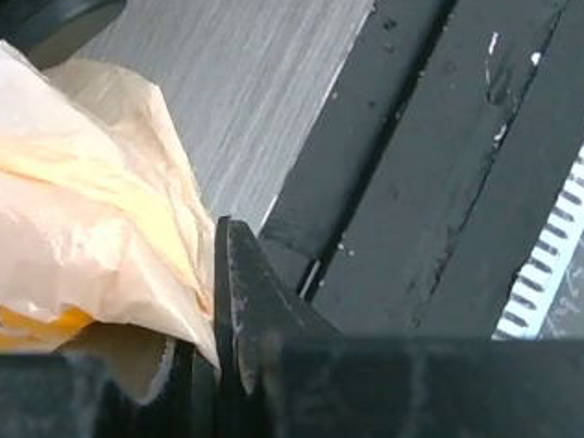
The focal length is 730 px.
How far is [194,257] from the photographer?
0.118 meters

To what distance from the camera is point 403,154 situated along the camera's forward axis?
16.20 inches

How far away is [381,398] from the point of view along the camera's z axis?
0.112 ft

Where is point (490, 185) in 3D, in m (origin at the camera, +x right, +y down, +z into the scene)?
(0.111, -0.020, 0.421)

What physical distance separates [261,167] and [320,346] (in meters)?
0.360

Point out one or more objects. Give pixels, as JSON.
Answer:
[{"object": "plastic bag", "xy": [69, 200]}]

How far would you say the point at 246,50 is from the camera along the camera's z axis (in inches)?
15.24

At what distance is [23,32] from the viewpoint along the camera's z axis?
0.171m

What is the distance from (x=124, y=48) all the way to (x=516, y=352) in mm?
363

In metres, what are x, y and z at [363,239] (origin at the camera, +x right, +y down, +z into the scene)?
(0.038, 0.010, 0.408)

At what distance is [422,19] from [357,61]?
0.163 feet

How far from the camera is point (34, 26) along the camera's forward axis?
170 millimetres

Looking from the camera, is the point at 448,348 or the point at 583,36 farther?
the point at 583,36

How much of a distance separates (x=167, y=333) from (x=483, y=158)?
357 mm

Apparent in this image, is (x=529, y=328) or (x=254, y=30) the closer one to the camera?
(x=254, y=30)

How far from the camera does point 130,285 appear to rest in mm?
102

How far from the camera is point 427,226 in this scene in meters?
0.414
